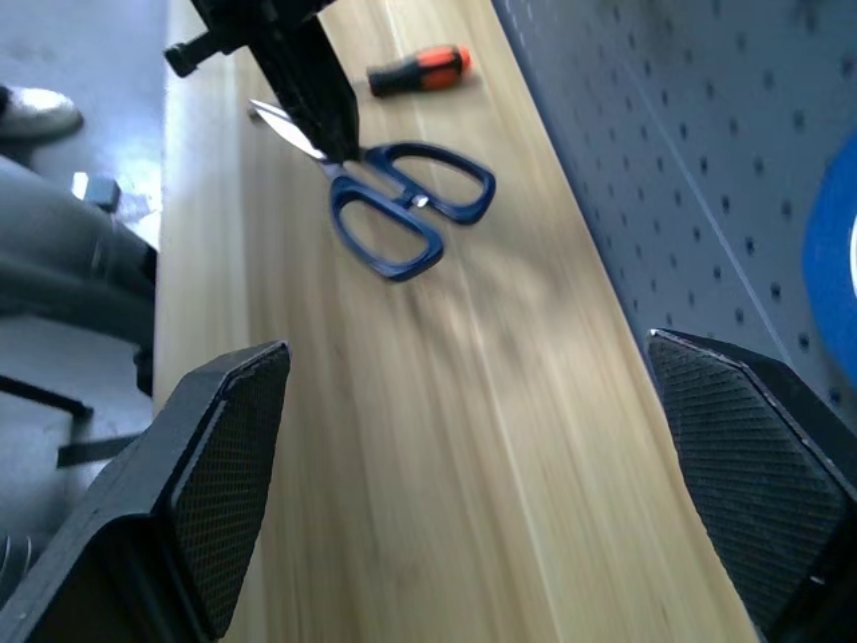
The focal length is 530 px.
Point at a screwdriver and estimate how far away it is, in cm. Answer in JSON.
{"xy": [418, 70], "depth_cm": 41.5}
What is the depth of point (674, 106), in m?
0.28
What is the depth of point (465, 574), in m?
0.26
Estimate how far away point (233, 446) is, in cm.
7.4
